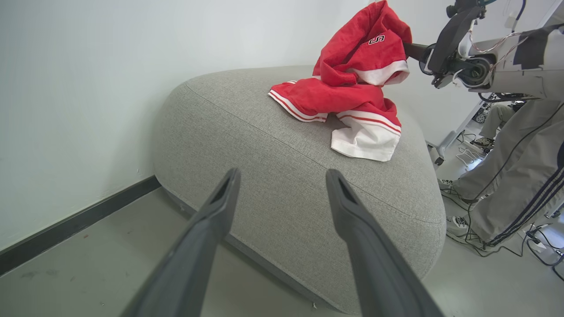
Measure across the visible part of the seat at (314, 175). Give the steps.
Actual span ≈ 52.4 cm
Edges: (180, 84), (437, 258)
Span in the image = √((437 - 180)² + (258 - 84)²) = 310 px
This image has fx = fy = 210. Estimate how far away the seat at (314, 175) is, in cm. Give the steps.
Distance from the camera = focal length × actual span / span in the image = 210 × 52.4 / 310 = 35.5 cm
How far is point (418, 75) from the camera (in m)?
1.454
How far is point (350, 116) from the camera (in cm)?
34.1
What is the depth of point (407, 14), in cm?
130.9
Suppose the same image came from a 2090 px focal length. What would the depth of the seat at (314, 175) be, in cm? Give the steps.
Distance from the camera = focal length × actual span / span in the image = 2090 × 52.4 / 310 = 353.3 cm
